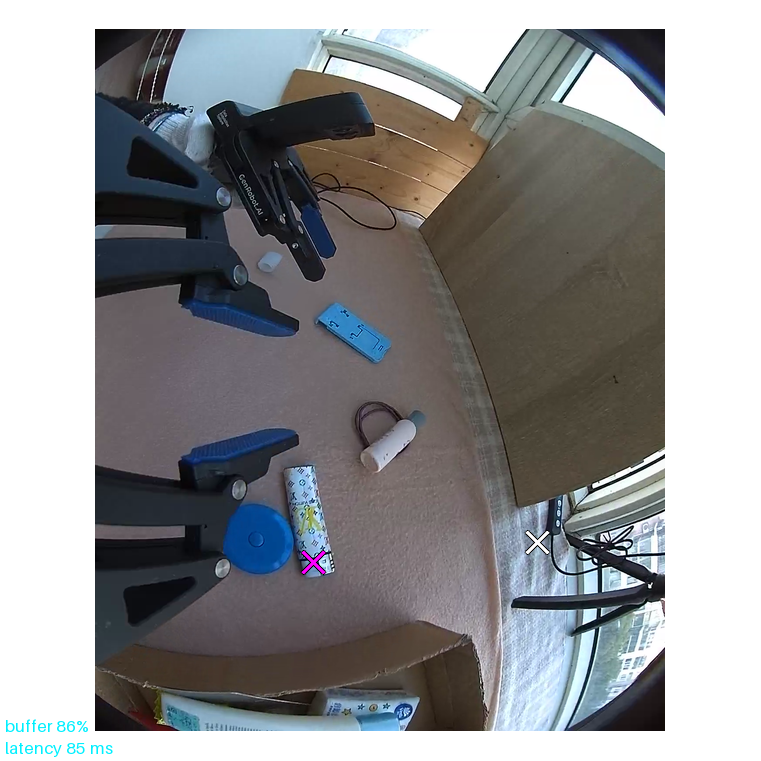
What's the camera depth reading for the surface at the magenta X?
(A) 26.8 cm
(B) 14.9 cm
(B)
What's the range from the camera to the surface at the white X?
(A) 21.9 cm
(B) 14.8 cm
(A)
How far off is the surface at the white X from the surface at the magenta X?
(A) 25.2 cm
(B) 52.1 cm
(A)
